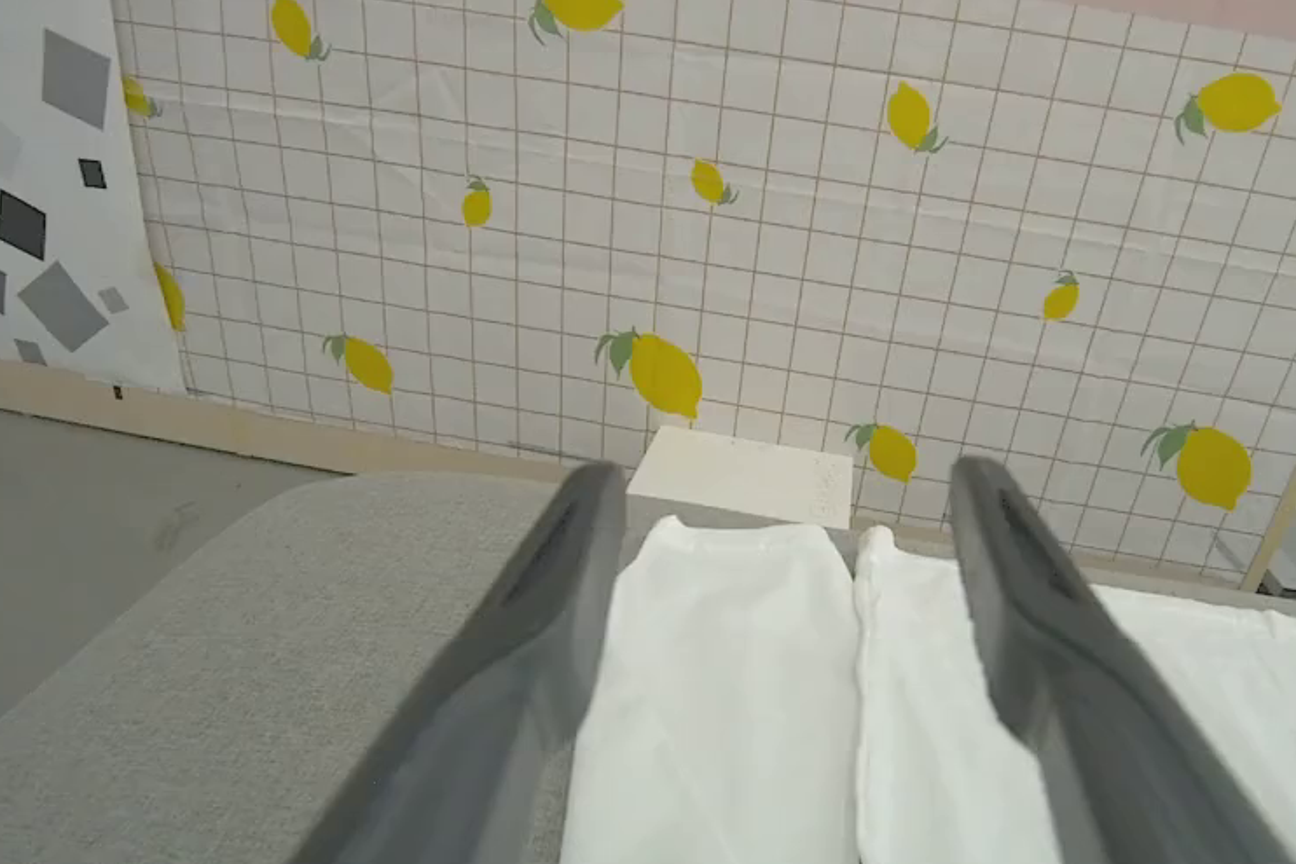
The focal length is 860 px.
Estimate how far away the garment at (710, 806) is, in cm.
26.6
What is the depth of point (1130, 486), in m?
0.93
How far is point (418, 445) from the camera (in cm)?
102.1
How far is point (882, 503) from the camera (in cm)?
97.5
